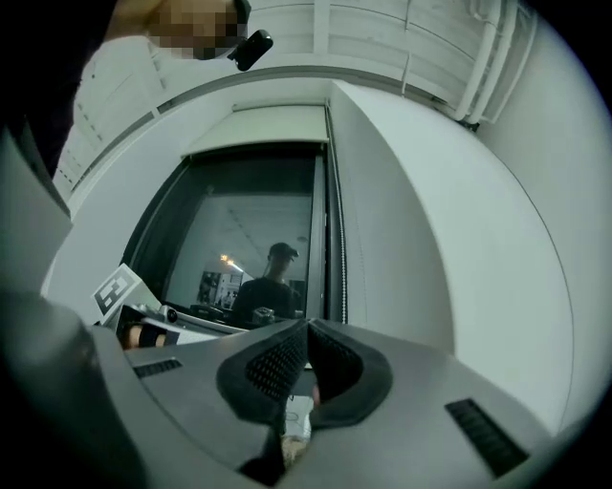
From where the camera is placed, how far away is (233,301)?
0.317 m

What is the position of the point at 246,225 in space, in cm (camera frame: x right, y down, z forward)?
(-18.1, -5.6, 41.0)

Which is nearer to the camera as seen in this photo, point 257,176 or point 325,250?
point 325,250

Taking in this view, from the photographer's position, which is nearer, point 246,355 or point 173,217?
point 246,355

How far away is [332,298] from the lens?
0.900 feet

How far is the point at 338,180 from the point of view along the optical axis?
402 millimetres

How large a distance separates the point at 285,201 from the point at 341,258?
26.1 cm

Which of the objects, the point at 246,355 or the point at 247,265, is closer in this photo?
the point at 246,355

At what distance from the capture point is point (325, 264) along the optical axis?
34.8cm

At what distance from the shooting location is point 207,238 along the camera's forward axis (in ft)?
1.278

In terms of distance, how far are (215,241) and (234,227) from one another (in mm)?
70

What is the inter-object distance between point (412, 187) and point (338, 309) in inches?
9.45

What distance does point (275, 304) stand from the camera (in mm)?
318

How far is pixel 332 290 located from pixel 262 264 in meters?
0.189

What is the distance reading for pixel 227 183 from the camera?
48.6 cm

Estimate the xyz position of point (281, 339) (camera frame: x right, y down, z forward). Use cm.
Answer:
(-1.4, 5.3, 7.1)

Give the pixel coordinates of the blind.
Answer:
(263, 123)

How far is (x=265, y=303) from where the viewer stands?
1.042 ft
